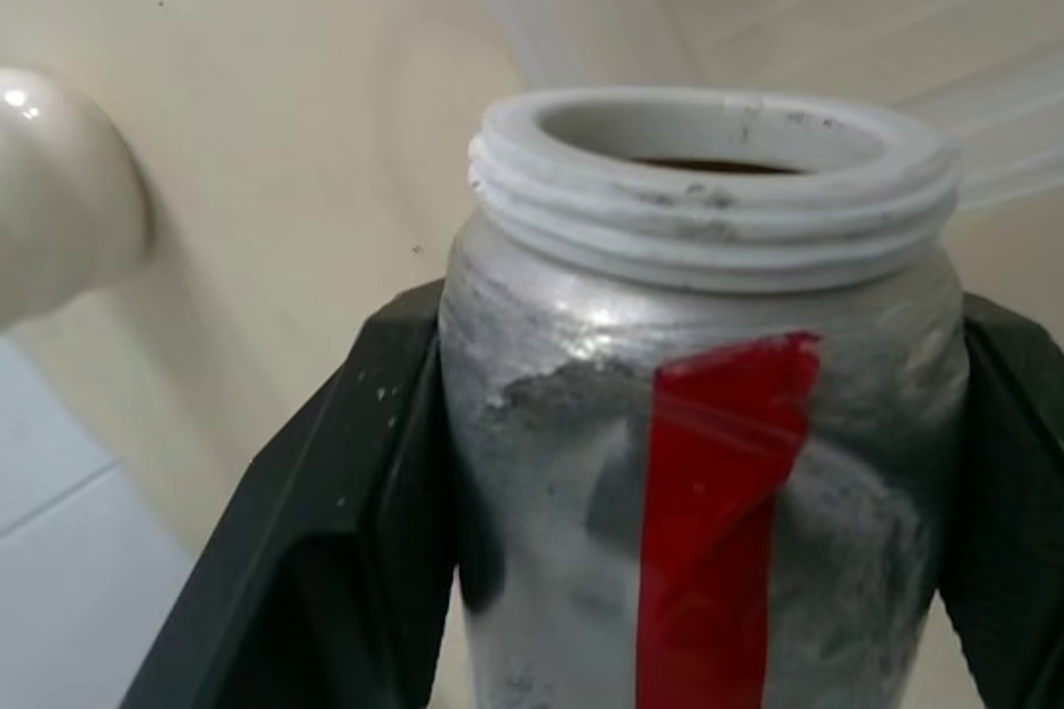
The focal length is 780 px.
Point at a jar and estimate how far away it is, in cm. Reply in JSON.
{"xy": [698, 461], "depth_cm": 5.9}
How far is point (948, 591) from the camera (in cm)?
7.5
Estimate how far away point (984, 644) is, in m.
0.069
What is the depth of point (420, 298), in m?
0.079
